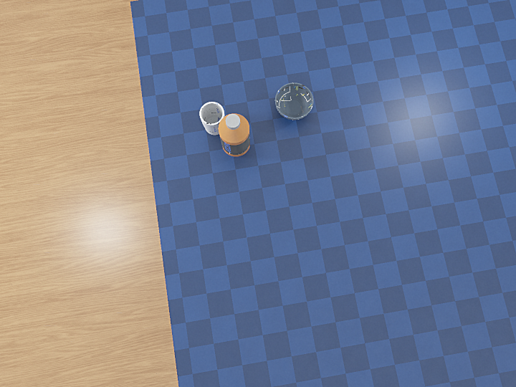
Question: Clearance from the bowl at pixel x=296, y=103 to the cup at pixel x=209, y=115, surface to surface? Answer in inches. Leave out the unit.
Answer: 4.7

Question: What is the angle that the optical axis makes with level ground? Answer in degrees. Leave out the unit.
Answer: 78

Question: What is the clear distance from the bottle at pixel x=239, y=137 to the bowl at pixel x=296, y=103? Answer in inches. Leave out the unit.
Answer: 3.3

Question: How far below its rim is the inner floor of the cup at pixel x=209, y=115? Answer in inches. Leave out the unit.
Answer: 2.9

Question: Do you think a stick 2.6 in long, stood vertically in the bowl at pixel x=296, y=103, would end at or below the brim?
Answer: No

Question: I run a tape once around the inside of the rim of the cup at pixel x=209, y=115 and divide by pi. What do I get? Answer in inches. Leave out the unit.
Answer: 1.9

